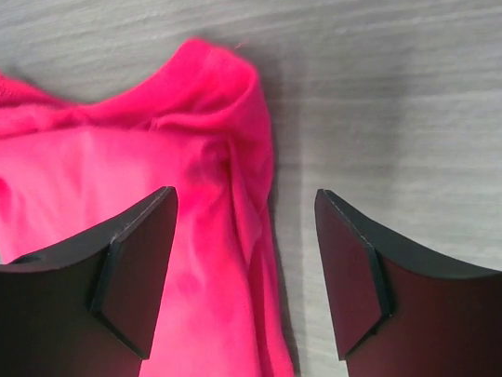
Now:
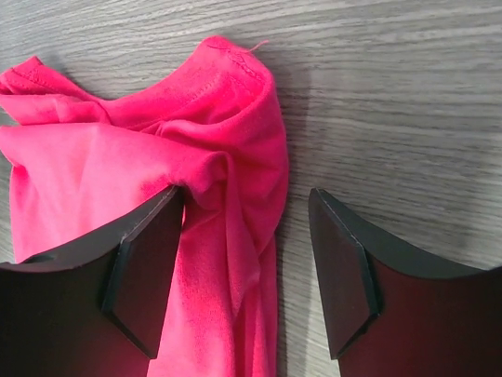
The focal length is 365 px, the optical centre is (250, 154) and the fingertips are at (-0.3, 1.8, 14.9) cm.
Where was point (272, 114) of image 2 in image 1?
[259, 101]
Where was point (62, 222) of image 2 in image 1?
[61, 223]
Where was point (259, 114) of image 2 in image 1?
[249, 103]
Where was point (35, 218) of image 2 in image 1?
[24, 225]
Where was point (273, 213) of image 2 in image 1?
[266, 182]
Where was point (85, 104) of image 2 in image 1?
[65, 111]
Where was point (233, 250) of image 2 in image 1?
[241, 215]
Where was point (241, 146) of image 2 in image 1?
[238, 130]
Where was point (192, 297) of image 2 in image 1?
[210, 262]
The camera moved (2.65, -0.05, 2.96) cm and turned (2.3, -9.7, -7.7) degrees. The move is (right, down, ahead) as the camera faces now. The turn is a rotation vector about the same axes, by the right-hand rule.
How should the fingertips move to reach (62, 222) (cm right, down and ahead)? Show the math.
In image 1: (61, 223)
Lens distortion: small
Without the rotation = (61, 223) rotated by (-2.3, 9.7, 7.7) degrees = (125, 212)
Shift in x = 125 - 62 = 63 px
Pixels from centre = 125 - 250 = -125 px
Depth = (focal length * move right - pixels from centre * move ahead) / shift = (365 * 2.65 - (-125) * 2.96) / 63 = (967.25 - (-370)) / 63 = 1337.25 / 63 = 21.2 cm
Right of the camera = (x - centre x) * depth / focal length = (62 - 250) * 21.2 / 365 = -10.9 cm
Down from the camera = (y - centre y) * depth / focal length = (222 - 154) * 21.2 / 365 = 3.9 cm
From the fingertips = (right, down, depth) - fingertips = (-10.9, 3.9, 21.2) - (-0.3, 1.8, 14.9) = (-10.6, 2.1, 6.3) cm
Between the fingers? no
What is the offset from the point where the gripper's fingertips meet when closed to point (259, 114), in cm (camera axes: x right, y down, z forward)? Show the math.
In image 1: (249, 103)
Lens distortion: small
Without the rotation = (249, 103) rotated by (-2.3, 9.7, 7.7) degrees = (317, 122)
Shift in x = 317 - 259 = 58 px
Pixels from centre = 317 - 250 = 67 px
Depth = (focal length * move right - pixels from centre * move ahead) / shift = (365 * 2.65 - 67 * 2.96) / 58 = (967.25 - 198.32) / 58 = 768.93 / 58 = 13.3 cm
Right of the camera = (x - centre x) * depth / focal length = (259 - 250) * 13.3 / 365 = 0.3 cm
Down from the camera = (y - centre y) * depth / focal length = (114 - 154) * 13.3 / 365 = -1.5 cm
From the fingertips = (right, down, depth) - fingertips = (0.3, -1.5, 13.3) - (-0.3, 1.8, 14.9) = (0.6, -3.3, -1.6) cm
Between the fingers? no
